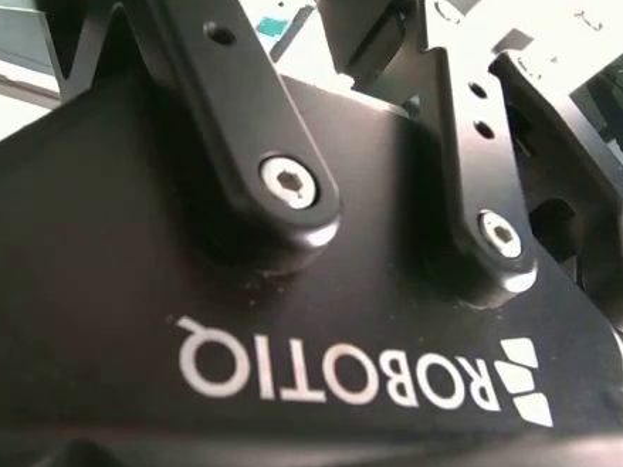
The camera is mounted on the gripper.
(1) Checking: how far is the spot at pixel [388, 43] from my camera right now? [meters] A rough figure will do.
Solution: ~0.13 m.
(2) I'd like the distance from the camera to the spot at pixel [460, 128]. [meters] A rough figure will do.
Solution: ~0.09 m.
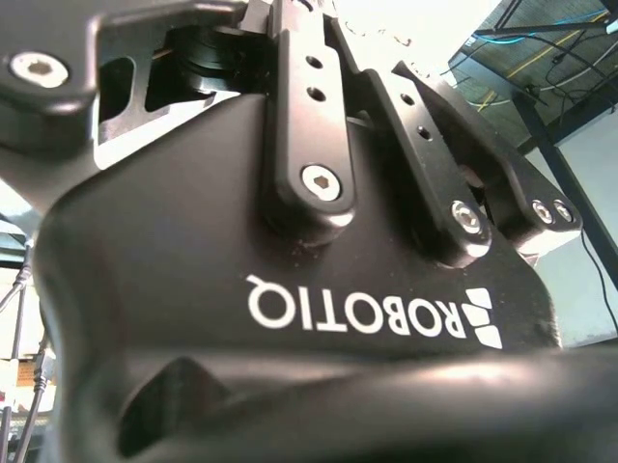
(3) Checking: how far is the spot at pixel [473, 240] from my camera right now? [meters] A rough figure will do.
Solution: ~0.07 m.
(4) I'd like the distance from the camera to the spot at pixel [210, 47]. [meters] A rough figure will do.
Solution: ~0.09 m.
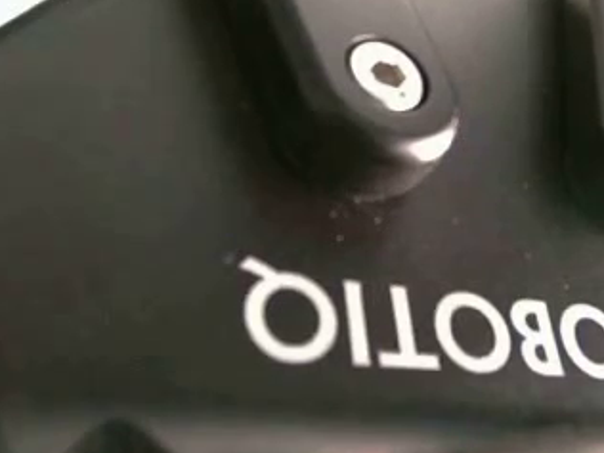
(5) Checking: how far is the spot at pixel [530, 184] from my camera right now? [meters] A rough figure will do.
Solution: ~0.07 m.
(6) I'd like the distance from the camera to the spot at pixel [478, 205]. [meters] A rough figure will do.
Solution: ~0.07 m.
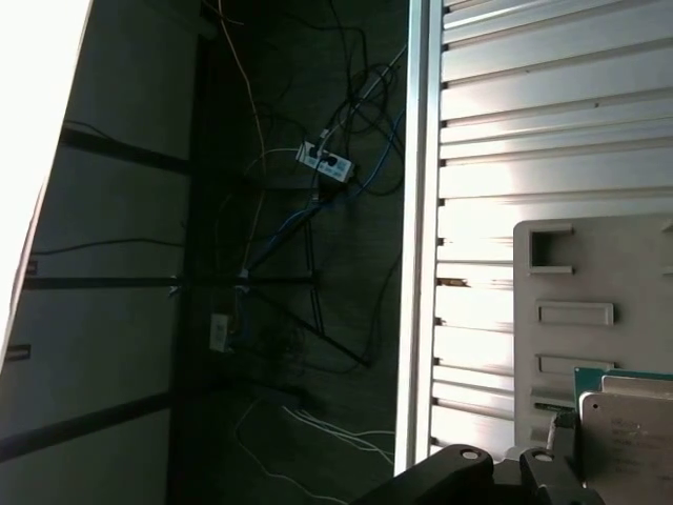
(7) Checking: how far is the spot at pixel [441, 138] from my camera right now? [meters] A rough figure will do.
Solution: ~0.39 m.
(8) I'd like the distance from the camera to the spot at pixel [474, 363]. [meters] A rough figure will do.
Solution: ~0.37 m.
